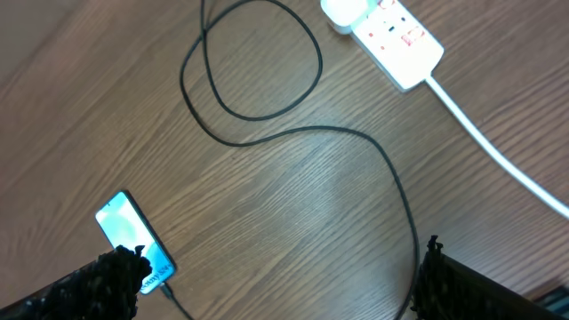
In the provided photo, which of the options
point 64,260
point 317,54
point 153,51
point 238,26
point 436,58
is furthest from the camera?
point 64,260

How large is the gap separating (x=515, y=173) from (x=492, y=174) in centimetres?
2.2

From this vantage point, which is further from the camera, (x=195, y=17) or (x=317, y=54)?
(x=195, y=17)

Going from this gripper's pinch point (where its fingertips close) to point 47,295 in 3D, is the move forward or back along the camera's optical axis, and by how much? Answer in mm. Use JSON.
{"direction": "back", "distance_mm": 31}

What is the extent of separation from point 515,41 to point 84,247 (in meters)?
0.69

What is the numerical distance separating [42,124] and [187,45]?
314mm

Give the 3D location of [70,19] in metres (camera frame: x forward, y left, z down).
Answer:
(0.498, 0.368, -0.243)

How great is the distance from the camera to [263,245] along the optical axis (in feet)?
1.35

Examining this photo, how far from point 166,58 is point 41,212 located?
1.187 feet

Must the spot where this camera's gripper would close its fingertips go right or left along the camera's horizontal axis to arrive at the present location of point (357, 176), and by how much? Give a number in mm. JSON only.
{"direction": "right", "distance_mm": 100}

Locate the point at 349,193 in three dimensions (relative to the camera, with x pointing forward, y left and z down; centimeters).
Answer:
(38.4, -9.0, 4.6)

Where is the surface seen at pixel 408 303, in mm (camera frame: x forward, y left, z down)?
(367, -162, 185)

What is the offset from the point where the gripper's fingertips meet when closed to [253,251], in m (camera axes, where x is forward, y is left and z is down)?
(0.322, 0.040, 0.098)

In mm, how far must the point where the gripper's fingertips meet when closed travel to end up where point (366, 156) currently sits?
307

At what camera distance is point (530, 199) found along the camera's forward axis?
335mm

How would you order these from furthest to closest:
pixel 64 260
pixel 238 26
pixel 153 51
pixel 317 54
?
pixel 64 260
pixel 153 51
pixel 238 26
pixel 317 54

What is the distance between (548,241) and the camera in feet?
1.08

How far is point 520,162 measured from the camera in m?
0.34

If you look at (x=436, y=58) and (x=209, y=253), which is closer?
(x=436, y=58)

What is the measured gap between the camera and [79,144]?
0.49 metres

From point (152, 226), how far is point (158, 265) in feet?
0.20

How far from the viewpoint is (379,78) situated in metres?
0.38

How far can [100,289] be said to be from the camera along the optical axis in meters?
0.07

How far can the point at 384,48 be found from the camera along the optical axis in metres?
0.35

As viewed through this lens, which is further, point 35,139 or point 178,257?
point 35,139

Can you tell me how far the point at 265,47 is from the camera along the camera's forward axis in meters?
0.41

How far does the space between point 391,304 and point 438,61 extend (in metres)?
0.32
